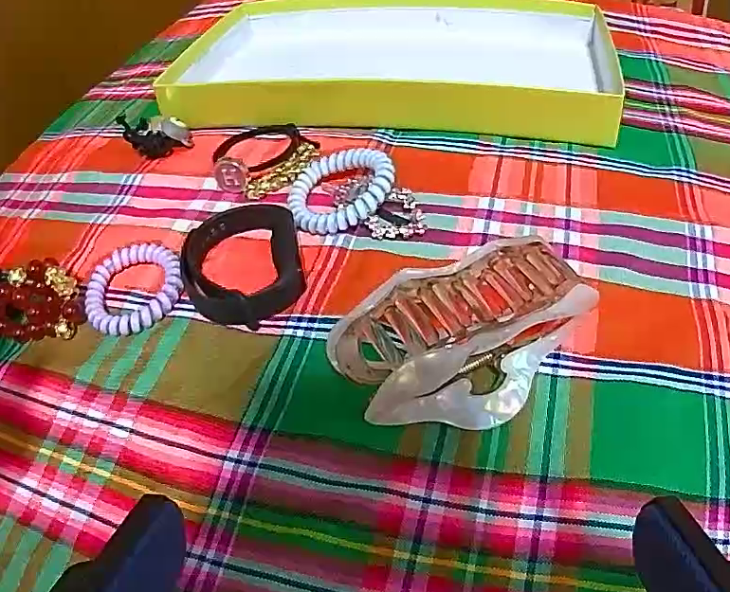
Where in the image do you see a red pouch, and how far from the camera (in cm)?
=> I can't spot any red pouch.
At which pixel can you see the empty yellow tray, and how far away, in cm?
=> <399, 102>, 30.7 centimeters
